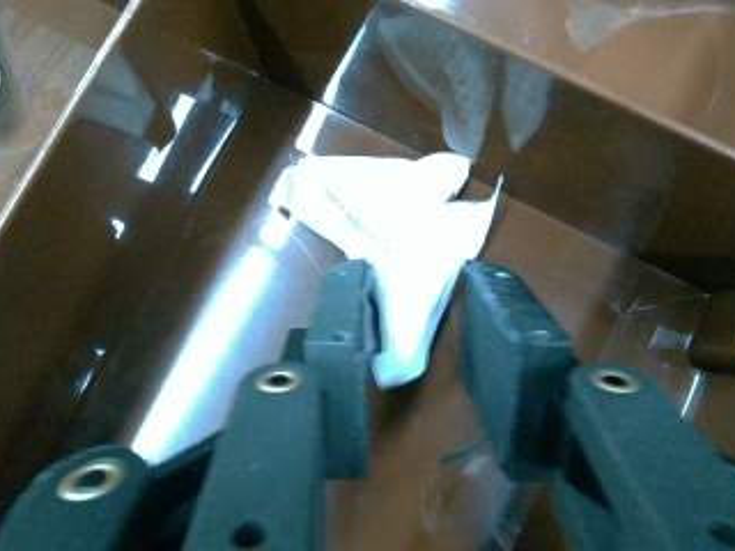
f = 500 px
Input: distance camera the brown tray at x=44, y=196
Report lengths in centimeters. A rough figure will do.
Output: 7 cm from the camera.
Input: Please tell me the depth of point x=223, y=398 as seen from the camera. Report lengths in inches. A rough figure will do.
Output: It's about 4 in away.
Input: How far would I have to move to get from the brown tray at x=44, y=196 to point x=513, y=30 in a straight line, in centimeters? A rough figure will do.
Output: I'd say 11 cm.
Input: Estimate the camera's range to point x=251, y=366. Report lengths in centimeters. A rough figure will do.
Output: About 11 cm.
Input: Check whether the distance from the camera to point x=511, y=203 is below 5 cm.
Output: No.
